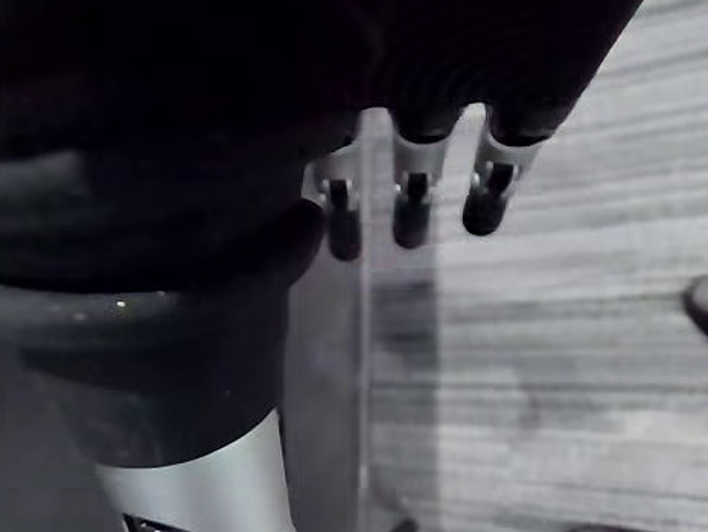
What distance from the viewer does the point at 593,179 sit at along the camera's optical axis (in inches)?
21.13

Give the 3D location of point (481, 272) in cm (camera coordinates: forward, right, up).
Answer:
(57.8, 16.4, -0.7)

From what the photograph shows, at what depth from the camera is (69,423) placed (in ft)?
0.20

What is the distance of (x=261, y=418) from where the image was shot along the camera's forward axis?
0.07 m

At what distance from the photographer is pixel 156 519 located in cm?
6.9

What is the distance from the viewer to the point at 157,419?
61mm

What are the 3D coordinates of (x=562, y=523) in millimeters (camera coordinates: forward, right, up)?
(493, 235, -289)

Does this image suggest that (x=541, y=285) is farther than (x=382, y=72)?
Yes

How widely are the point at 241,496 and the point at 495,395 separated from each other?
0.52 metres

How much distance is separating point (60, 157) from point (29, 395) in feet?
0.47

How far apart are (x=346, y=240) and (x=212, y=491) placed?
99 millimetres

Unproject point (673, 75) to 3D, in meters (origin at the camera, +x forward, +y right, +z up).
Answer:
(0.514, 0.367, 0.219)

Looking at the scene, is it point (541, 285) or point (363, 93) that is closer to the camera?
point (363, 93)

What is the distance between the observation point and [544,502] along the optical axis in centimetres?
50.5

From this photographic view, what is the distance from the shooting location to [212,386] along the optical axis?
0.205ft

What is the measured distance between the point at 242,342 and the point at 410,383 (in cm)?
55.8

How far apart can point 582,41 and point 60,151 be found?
7.5cm

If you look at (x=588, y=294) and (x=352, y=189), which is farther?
(x=588, y=294)

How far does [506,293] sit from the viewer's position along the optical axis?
1.838 feet

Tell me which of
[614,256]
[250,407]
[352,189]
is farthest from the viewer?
[614,256]

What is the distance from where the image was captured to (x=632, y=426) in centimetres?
48.1

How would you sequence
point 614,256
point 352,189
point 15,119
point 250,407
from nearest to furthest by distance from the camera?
1. point 15,119
2. point 250,407
3. point 352,189
4. point 614,256
